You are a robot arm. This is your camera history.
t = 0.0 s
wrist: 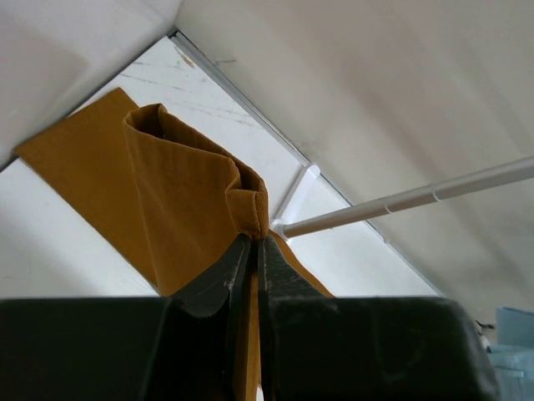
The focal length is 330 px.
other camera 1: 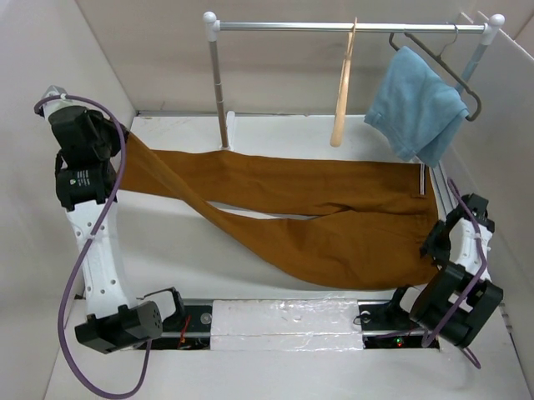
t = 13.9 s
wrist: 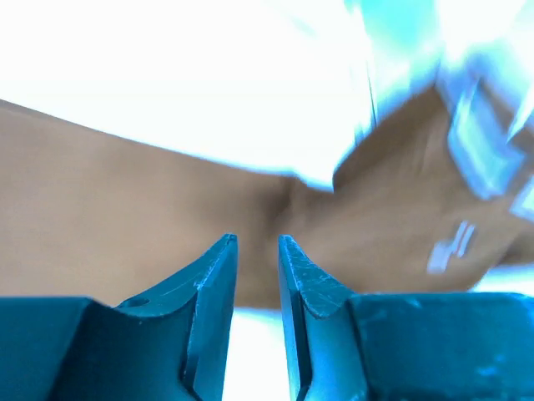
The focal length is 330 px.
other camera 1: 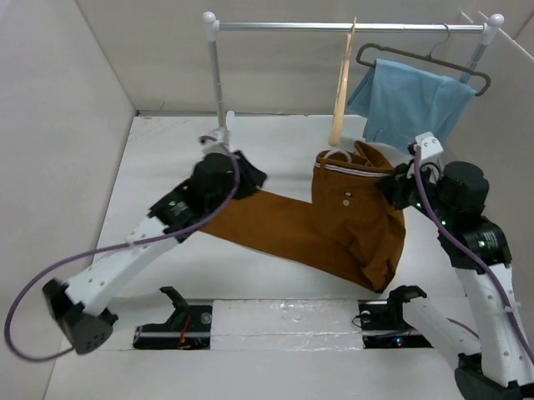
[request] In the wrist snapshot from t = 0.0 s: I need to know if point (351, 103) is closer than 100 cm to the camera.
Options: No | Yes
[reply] Yes
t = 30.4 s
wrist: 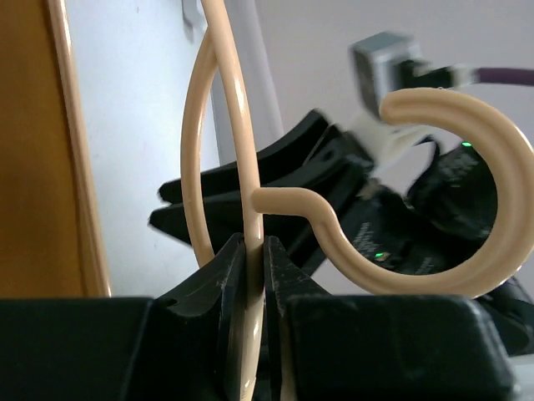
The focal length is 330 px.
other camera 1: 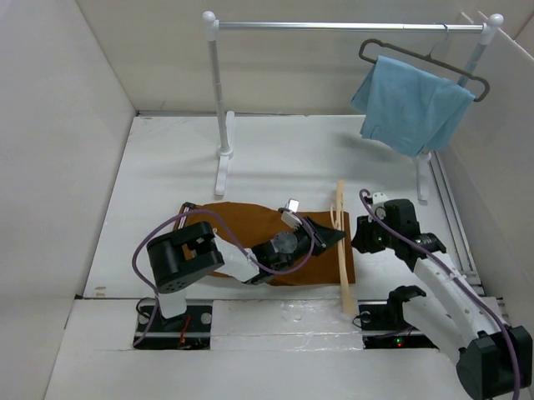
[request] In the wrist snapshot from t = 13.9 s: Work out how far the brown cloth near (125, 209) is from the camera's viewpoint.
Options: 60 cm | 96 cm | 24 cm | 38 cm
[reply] 38 cm
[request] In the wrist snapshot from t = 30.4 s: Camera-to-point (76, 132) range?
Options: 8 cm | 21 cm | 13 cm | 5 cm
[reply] 21 cm
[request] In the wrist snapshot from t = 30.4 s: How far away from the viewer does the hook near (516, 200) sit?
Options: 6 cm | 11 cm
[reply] 11 cm
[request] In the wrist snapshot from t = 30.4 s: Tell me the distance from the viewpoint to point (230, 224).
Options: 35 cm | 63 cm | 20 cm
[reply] 20 cm
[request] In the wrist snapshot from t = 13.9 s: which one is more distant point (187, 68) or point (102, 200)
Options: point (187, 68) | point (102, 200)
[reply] point (187, 68)
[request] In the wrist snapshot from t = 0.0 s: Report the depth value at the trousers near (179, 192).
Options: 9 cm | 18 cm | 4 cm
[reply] 18 cm
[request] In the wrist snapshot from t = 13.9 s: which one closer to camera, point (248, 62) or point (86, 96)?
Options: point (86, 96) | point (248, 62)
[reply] point (86, 96)
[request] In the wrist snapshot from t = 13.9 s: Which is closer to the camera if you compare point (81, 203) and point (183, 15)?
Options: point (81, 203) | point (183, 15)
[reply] point (81, 203)
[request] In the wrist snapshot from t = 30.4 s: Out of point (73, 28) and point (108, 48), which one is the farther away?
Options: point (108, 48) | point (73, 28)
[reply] point (108, 48)
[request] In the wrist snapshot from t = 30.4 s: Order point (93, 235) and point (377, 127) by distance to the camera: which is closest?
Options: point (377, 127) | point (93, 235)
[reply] point (377, 127)
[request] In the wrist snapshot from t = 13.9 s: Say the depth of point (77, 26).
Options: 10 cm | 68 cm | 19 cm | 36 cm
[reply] 36 cm
